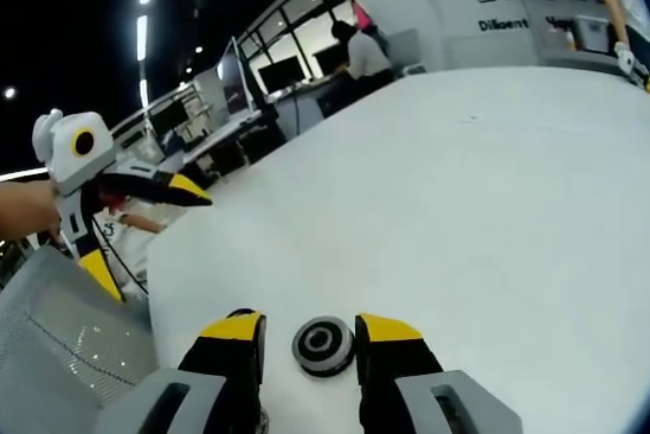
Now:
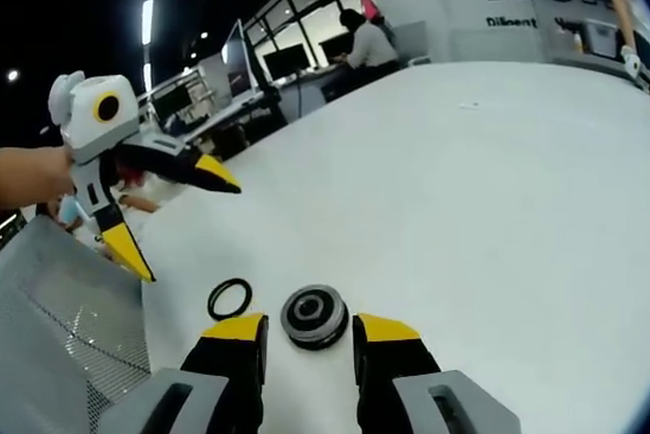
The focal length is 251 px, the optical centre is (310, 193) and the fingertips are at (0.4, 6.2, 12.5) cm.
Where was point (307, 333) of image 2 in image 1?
[317, 363]
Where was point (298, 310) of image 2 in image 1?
[309, 341]
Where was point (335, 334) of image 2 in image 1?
[345, 363]
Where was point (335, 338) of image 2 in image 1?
[344, 366]
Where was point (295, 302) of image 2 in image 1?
[305, 334]
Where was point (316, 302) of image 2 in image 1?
[325, 335]
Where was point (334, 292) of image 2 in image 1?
[341, 323]
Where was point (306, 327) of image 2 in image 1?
[316, 358]
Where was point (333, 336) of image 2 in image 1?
[342, 364]
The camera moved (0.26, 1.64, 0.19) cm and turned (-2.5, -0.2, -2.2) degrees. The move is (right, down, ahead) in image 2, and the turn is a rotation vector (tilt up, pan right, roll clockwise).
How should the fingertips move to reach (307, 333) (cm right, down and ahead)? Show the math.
In image 1: (317, 363)
Lens distortion: too large to triangulate
Depth by eye ≈ 13.5 cm
Right of the camera ≈ -0.2 cm
Down from the camera ≈ 8.5 cm
From the fingertips = (right, down, depth) - fingertips = (-0.2, 8.5, 13.5) - (0.4, 6.2, 12.5) = (-0.6, 2.3, 1.0) cm
Between the fingers? no
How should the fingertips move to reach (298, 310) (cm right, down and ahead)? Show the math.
In image 1: (309, 341)
Lens distortion: too large to triangulate
Depth by eye ≈ 14.9 cm
Right of the camera ≈ -0.8 cm
Down from the camera ≈ 7.5 cm
From the fingertips = (right, down, depth) - fingertips = (-0.8, 7.5, 14.9) - (0.4, 6.2, 12.5) = (-1.2, 1.3, 2.4) cm
Between the fingers? no
